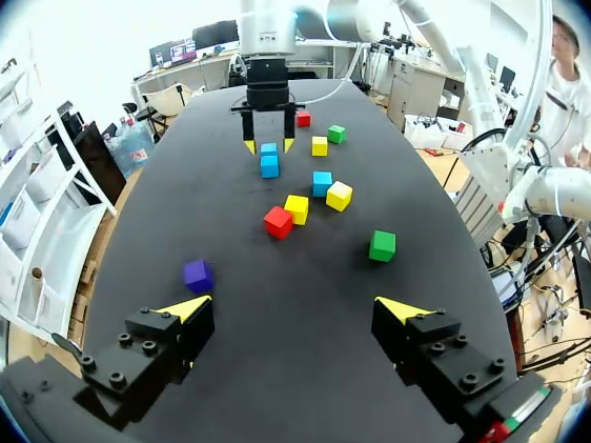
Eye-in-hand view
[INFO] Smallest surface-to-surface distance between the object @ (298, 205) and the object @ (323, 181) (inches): 1.2
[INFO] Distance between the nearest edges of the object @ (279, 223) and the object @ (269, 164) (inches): 4.0
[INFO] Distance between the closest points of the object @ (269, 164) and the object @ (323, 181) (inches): 2.6
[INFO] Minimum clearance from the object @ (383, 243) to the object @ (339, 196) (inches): 2.7
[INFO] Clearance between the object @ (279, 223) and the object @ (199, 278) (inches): 3.8
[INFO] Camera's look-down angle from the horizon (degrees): 52
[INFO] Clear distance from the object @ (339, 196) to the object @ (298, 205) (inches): 1.3
